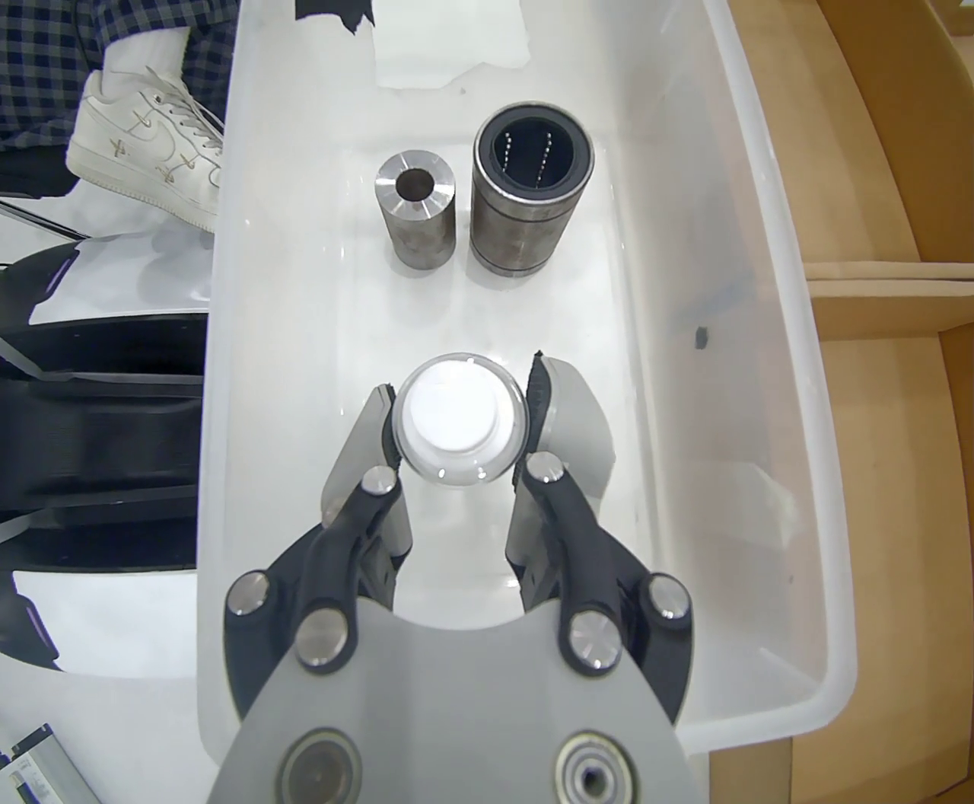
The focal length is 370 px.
In the real world, how long is the sleeve at (415, 211) in inches? Just the number. Answer: 2.3
What's the actual width across the sleeve at (415, 211) in inches? Just the number. Answer: 1.4
Give me the depth of the bearing at (529, 198). Use inches. Just the number. Answer: 5.8
how long is the bearing at (529, 198)
Use inches. Just the number. Answer: 3.1
How wide is the bearing at (529, 198), so I know how far to open the claw in inches? Just the number. Answer: 1.9
